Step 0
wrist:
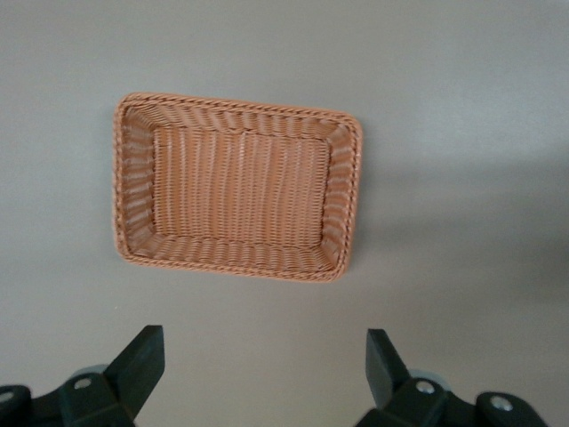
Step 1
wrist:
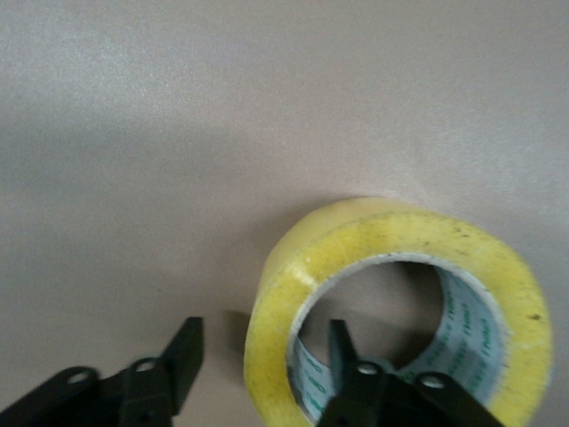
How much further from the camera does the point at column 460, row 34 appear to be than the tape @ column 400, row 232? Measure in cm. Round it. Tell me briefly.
About 3 cm.
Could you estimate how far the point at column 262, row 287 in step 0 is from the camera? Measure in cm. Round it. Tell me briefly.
Roughly 58 cm from the viewpoint.
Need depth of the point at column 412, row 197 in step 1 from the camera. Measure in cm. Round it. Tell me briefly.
Close to 16 cm.
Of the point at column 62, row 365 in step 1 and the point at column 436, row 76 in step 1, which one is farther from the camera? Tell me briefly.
The point at column 62, row 365 in step 1 is deeper.
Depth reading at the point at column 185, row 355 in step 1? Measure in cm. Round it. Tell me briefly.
Somewhere near 13 cm.
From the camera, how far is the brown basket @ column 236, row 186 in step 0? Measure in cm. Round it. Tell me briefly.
55 cm, roughly.
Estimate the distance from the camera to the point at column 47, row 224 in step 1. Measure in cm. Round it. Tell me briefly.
Maybe 16 cm.
